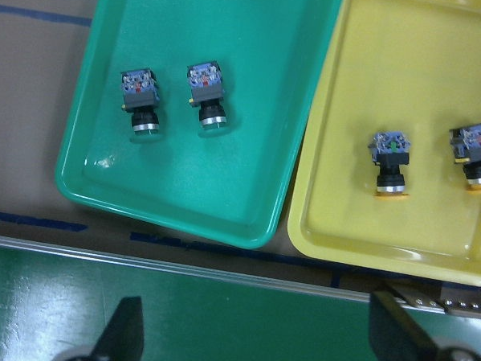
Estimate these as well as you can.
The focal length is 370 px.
The green tray at (218, 187), left of the hand or right of it?
Answer: left
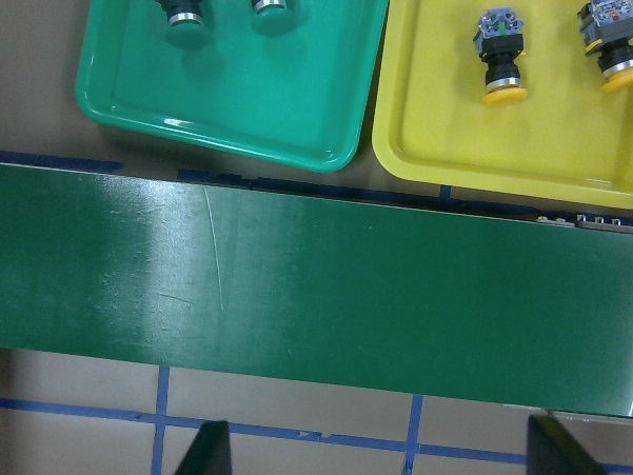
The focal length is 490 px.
The shallow yellow plastic tray at (576, 142), left of the hand or right of it?
Answer: right
